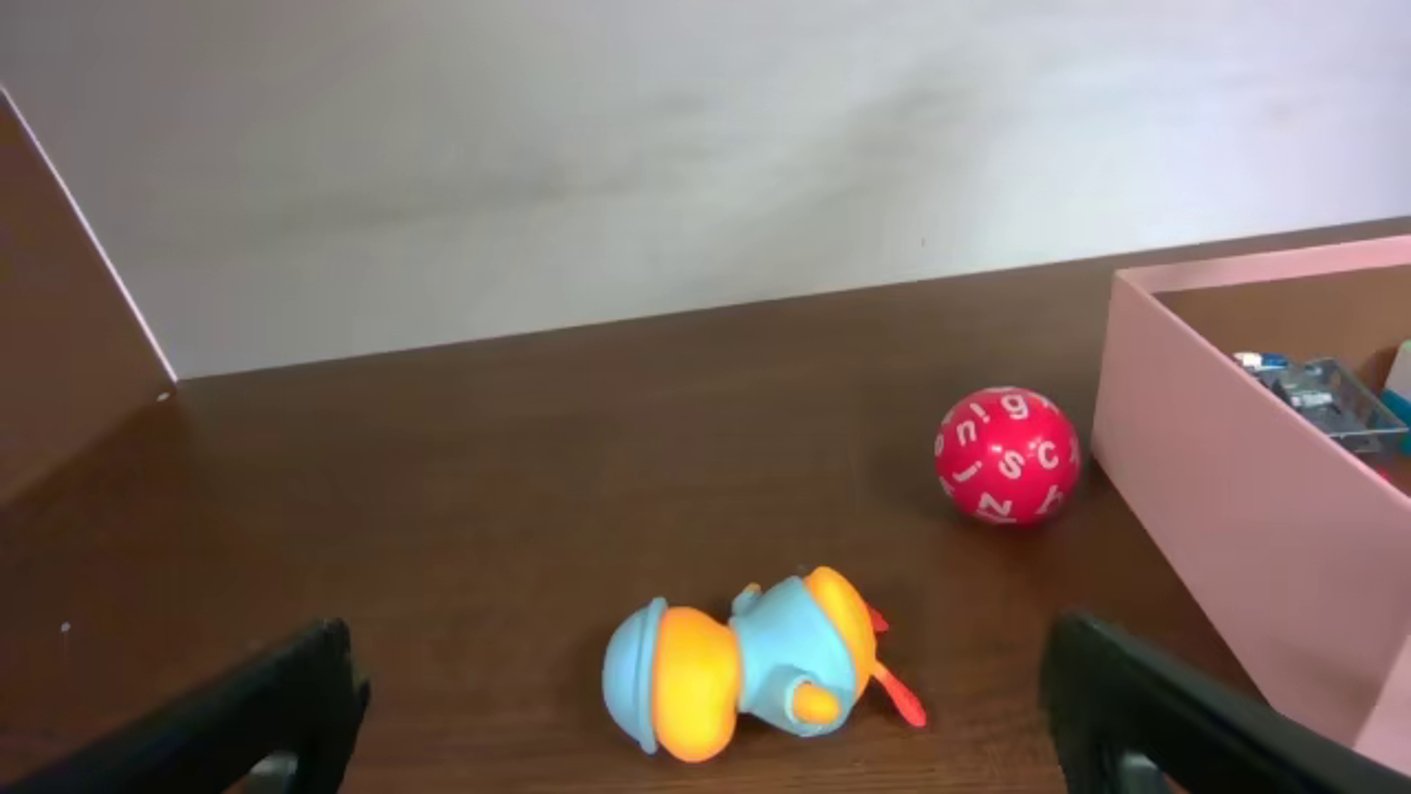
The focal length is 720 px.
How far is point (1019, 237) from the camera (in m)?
0.59
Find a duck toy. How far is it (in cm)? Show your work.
Pixel: (781, 664)
Edges: (602, 689), (877, 646)
Apparent size = sqrt((877 - 602)^2 + (689 - 646)^2) = 278 px
Real size ≈ 10.0 cm
Distance from the camera = focal length * real size / apparent size = 720 * 10.0 / 278 = 25.9 cm
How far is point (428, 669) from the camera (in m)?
0.32
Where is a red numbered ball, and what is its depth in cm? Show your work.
Pixel: (1006, 440)
Edges: (1007, 389), (1007, 523)
Apparent size = 523 - 389 = 134 px
Real size ≈ 6.2 cm
Distance from the camera = focal length * real size / apparent size = 720 * 6.2 / 134 = 33.3 cm
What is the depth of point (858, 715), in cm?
27.0
